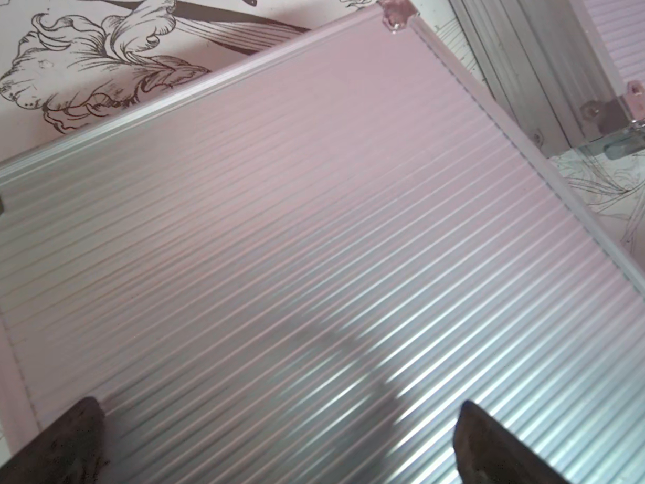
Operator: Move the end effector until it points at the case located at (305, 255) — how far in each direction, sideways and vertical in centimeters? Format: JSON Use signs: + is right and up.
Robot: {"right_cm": 0.9, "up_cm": 2.2}
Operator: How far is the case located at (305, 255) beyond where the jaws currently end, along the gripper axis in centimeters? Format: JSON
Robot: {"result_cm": 4.3}
